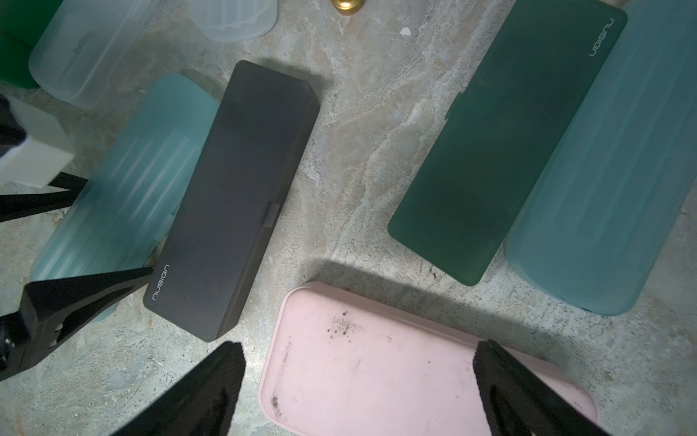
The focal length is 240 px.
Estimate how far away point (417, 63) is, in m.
0.200
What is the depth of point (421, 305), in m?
0.185
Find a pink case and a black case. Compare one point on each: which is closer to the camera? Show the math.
Pink case: pixel (369, 370), depth: about 15.7 cm
Black case: pixel (207, 267), depth: about 18.4 cm
Comparison: 15.7 < 18.4
Closer to the camera: pink case
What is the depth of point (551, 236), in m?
0.161
